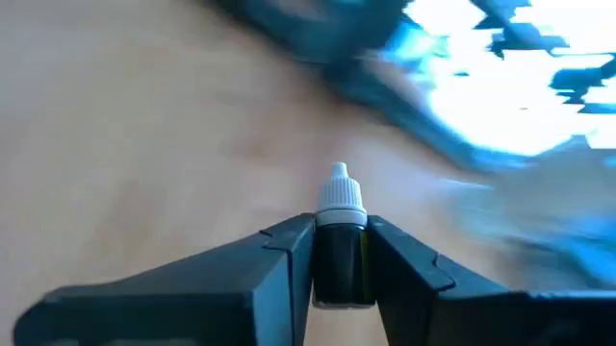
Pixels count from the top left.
As the crow flies, the small food coloring bottle seen at x=339, y=239 to the spot at x=317, y=277 is 0.013 meters.
The spot at x=177, y=115 and the spot at x=191, y=30 are 0.105 meters apart.
Weighing the spot at x=419, y=256 against the small food coloring bottle seen at x=339, y=239 for camera distance, the nearer is the spot at x=419, y=256.
Straight-line distance, the spot at x=458, y=291 to the spot at x=390, y=79: 0.380 meters.
In this image, the depth of the spot at x=177, y=115 is roughly 0.255 meters.
The photo places the spot at x=458, y=291 at a depth of 0.057 meters.
The distance from the spot at x=419, y=256 to the spot at x=304, y=308 is 0.032 meters.
From the camera's viewpoint, the closer of the spot at x=317, y=277 and the spot at x=390, y=79 is the spot at x=317, y=277.
